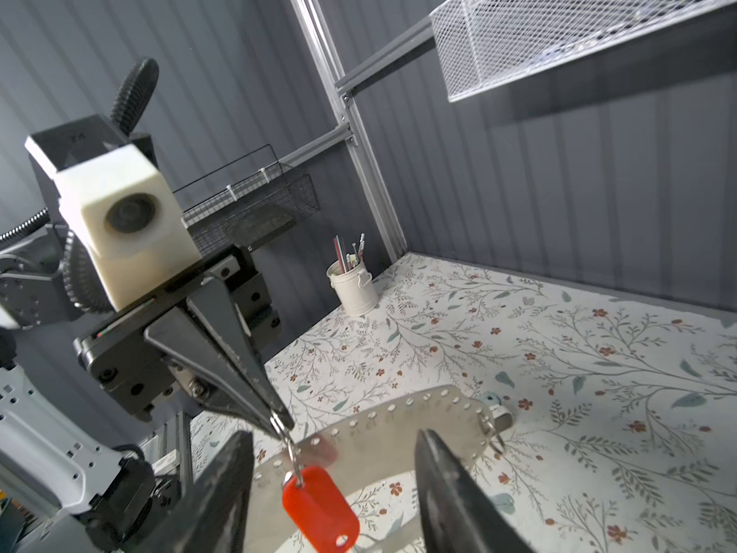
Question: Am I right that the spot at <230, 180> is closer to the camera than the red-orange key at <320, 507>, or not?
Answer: no

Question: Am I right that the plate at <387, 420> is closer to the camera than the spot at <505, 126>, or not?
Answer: yes

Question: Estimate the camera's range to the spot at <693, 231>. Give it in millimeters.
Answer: roughly 451 millimeters

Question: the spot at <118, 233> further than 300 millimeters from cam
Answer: no

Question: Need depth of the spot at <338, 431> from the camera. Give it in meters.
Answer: roughly 0.139 meters

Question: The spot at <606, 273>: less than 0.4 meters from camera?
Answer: no

